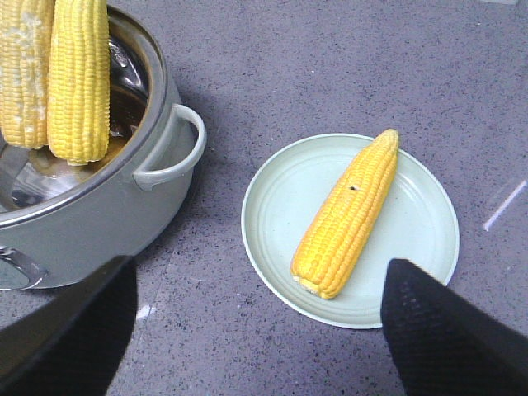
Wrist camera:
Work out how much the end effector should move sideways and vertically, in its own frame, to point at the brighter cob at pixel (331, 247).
Move 0.056 m to the right and 0.099 m down.
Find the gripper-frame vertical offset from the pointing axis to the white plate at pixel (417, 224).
For the arm to point straight at the white plate at pixel (417, 224), its up/down shift in the gripper's own frame is 0.106 m down.
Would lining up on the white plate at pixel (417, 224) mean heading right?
Yes
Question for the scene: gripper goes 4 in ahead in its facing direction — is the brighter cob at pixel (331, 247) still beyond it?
Yes
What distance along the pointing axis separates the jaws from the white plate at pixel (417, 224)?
Estimated 0.250 m.
